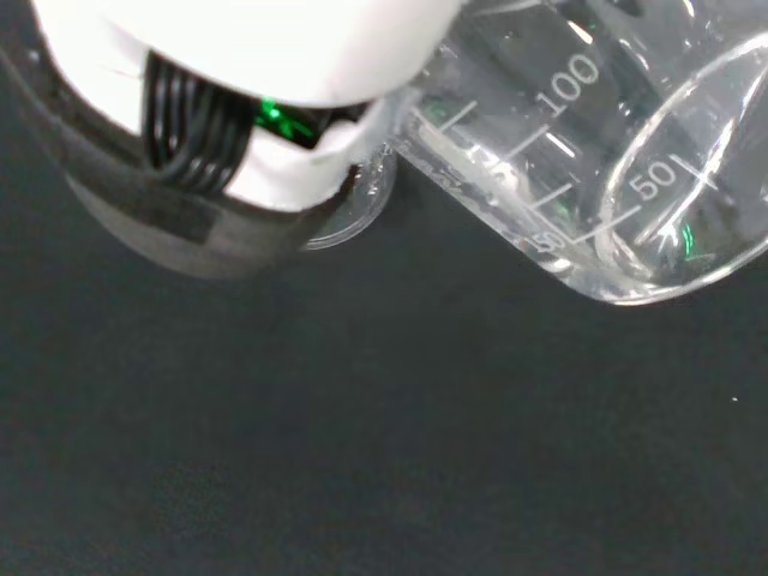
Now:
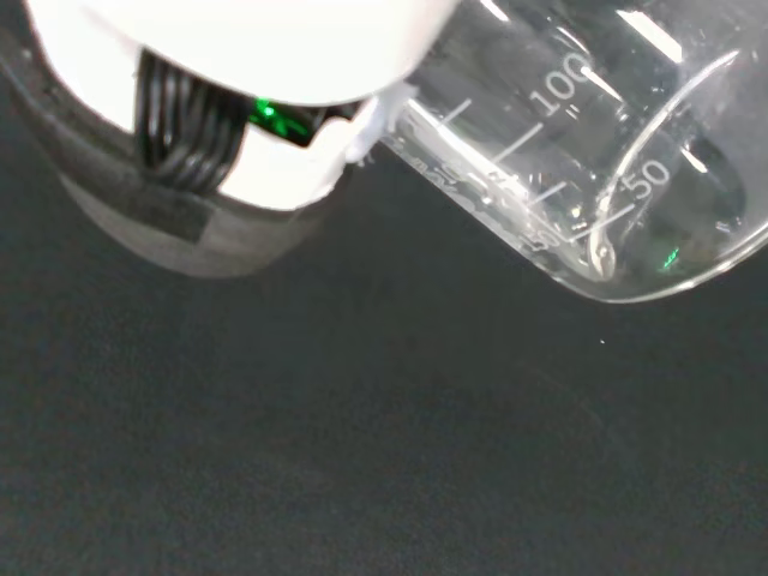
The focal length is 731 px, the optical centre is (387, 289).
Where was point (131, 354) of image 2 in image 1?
[209, 395]
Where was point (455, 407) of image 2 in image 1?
[549, 448]
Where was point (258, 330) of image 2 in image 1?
[332, 368]
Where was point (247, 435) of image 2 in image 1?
[321, 477]
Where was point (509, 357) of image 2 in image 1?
[611, 390]
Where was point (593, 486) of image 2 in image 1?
[729, 543]
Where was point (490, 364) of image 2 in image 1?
[588, 398]
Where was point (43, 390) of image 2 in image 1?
[128, 432]
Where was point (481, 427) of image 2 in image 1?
[582, 471]
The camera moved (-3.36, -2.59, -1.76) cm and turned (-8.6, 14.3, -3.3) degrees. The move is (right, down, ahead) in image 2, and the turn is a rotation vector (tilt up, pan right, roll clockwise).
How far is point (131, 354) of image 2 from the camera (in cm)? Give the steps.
In image 1: (209, 395)
Lens distortion: small
Corrected for the turn = (209, 395) rotated by (8.6, -14.3, 3.3) degrees = (-2, 272)
Disparity in x = -2 - 131 = -133 px
Pixels from centre = -2 - 387 = -389 px
Depth = (focal length · move right - pixels from centre · move ahead) / disparity = (731 · (-3.36) - (-389) · (-1.76)) / (-133) = (-2456.16 - 684.64) / (-133) = -3140.8 / (-133) = 23.6 cm
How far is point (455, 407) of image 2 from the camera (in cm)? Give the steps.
In image 1: (549, 448)
Lens distortion: small
Corrected for the turn = (549, 448) rotated by (8.6, -14.3, 3.3) degrees = (356, 337)
Disparity in x = 356 - 455 = -99 px
Pixels from centre = 356 - 387 = -31 px
Depth = (focal length · move right - pixels from centre · move ahead) / disparity = (731 · (-3.36) - (-31) · (-1.76)) / (-99) = (-2456.16 - 54.56) / (-99) = -2510.72 / (-99) = 25.4 cm
